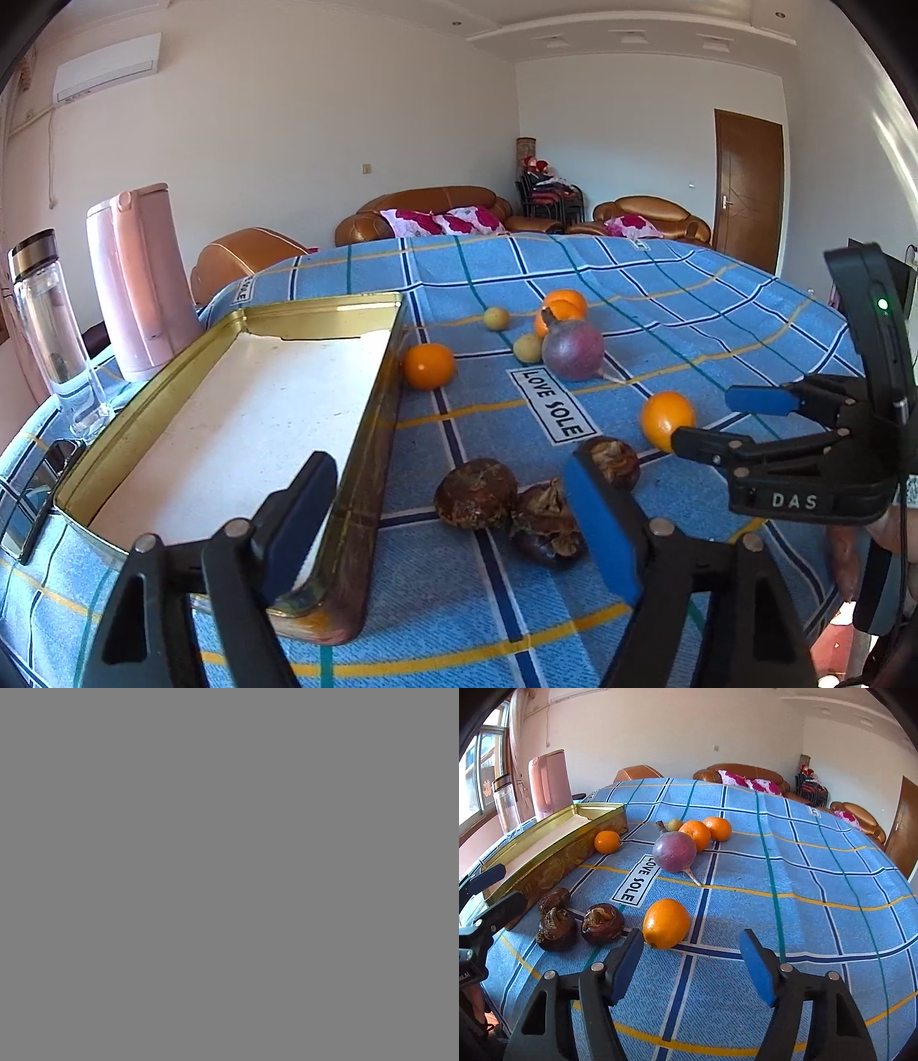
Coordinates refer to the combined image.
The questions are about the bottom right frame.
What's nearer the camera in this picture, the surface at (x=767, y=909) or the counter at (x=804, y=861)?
the surface at (x=767, y=909)
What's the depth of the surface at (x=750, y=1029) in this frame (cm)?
8.4 centimetres
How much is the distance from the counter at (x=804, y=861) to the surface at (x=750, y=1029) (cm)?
25.4 centimetres
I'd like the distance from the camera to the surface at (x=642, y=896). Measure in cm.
17.8 centimetres
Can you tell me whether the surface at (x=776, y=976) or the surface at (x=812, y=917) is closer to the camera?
the surface at (x=776, y=976)
